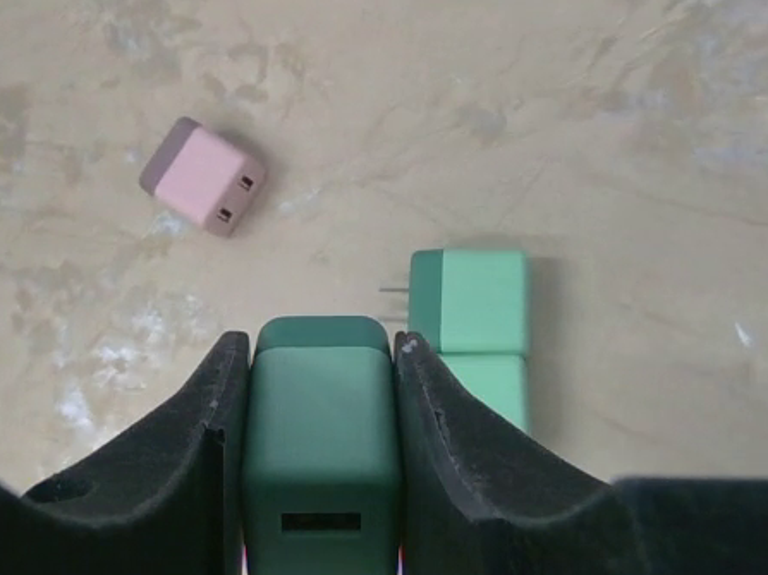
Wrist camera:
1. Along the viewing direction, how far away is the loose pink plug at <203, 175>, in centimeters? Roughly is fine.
34 cm
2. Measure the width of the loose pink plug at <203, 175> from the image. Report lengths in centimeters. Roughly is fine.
5 cm
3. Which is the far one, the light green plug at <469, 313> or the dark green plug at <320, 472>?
The light green plug
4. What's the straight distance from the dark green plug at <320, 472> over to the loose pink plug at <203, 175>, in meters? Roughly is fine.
0.26 m
